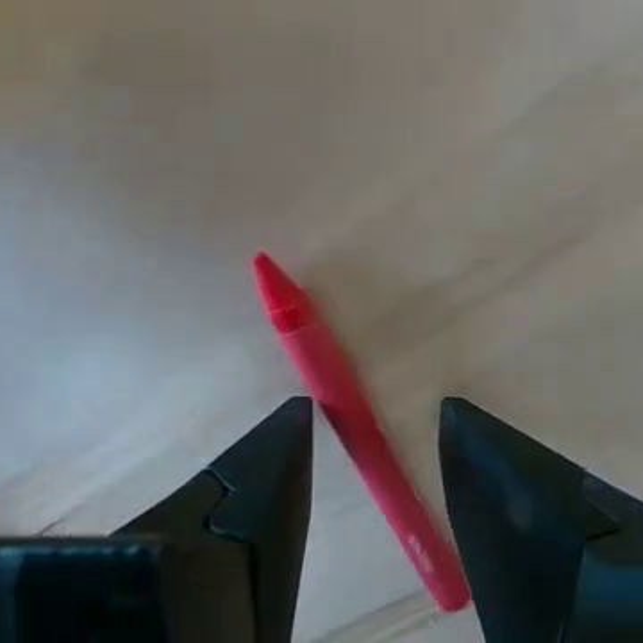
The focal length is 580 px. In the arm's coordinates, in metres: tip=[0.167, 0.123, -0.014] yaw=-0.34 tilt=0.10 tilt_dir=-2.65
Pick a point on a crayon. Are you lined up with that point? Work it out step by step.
Crayon: pixel (347, 429)
Going straight down, the gripper lands at: (385, 398)
Offset right in the picture ≈ -0.008 m
Offset up in the picture ≈ -0.005 m
Picture right, in the arm's axes = (cos(yaw), sin(yaw)) = (cos(-0.34), sin(-0.34)) = (0.943, -0.333)
Picture up, in the arm's axes = (-sin(yaw), cos(yaw)) = (0.333, 0.943)
Move = offset right * picture right + offset up * picture up = -0.008 * (0.943, -0.333) + (-0.005) * (0.333, 0.943) = (-0.009, -0.002) m
Goal = tip + move = (0.167, 0.123) + (-0.009, -0.002) = (0.158, 0.121) m
Distance to move = sqrt((-0.009)^2 + (-0.002)^2) = 0.009 m
Lined up (within 0.02 m)? 0.009 < 0.02, so yes
